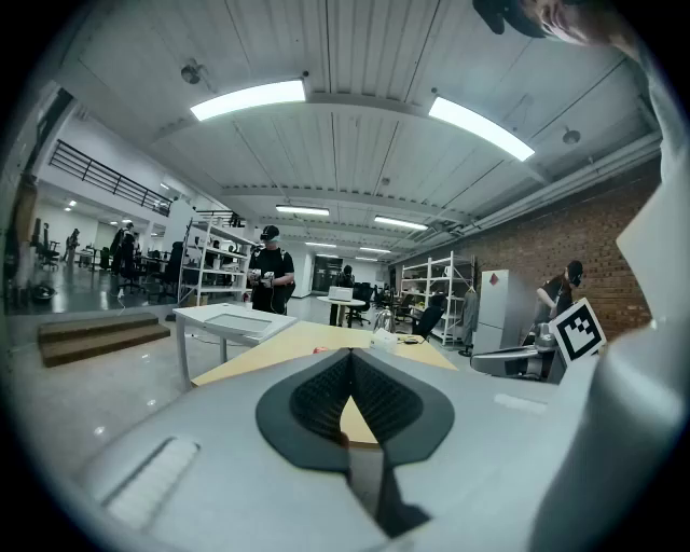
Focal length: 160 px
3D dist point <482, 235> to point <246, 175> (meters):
4.85
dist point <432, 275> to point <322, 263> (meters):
3.61
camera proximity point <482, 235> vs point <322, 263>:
point <482, 235>
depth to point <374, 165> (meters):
2.14
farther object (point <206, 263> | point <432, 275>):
point <432, 275>
